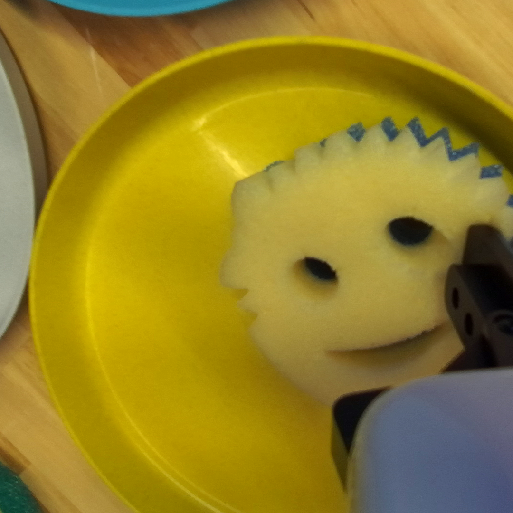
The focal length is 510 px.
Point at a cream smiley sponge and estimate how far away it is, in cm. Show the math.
Pixel: (354, 214)
Opposite edges: (253, 321), (506, 188)
Apparent size = √((506 − 253)² + (321 − 188)²) = 286 px
Physical size ≈ 9.4 cm
Depth = focal length × physical size ÷ apparent size = 510 × 9.4 ÷ 286 = 16.8 cm
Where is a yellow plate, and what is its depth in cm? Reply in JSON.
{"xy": [202, 435], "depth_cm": 26.0}
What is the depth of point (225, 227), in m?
0.224
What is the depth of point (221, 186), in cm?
21.9
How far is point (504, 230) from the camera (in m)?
0.145
